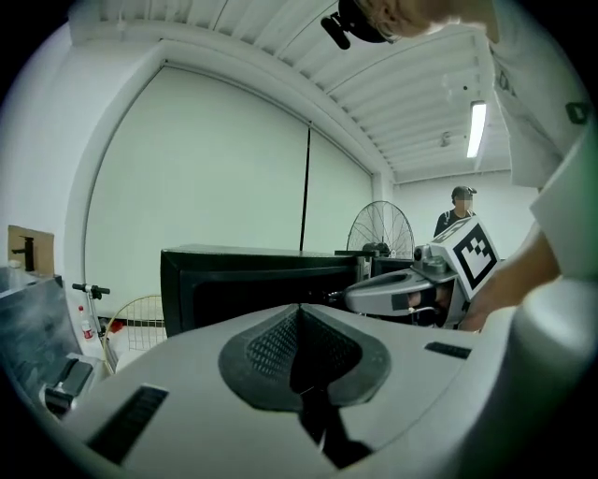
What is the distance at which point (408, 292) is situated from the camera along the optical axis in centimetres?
10.4

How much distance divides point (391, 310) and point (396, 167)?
351.6 centimetres

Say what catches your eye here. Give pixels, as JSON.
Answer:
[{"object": "standing fan", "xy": [381, 224]}, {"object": "person", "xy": [457, 210]}, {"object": "fridge", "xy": [251, 280]}]

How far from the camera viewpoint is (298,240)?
1399mm

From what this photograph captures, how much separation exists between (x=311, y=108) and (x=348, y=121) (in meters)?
0.648

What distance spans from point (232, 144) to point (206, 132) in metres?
0.222

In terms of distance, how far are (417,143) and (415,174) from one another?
0.948 meters

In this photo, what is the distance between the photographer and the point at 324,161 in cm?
161.7

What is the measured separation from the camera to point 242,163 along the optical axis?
39.96 inches

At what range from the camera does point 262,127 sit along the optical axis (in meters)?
1.091

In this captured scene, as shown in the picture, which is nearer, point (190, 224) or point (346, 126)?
point (190, 224)

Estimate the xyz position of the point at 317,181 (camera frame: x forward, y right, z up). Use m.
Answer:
(1.535, 0.200, 0.658)

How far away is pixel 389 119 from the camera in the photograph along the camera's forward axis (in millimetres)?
1415

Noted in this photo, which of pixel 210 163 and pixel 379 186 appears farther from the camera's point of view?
pixel 379 186

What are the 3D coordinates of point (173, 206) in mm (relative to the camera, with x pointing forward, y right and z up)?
(729, -825, 218)

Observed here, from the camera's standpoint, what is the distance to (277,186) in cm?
122.5

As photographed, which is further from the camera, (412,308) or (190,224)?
(190,224)

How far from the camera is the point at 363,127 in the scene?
168.4 cm
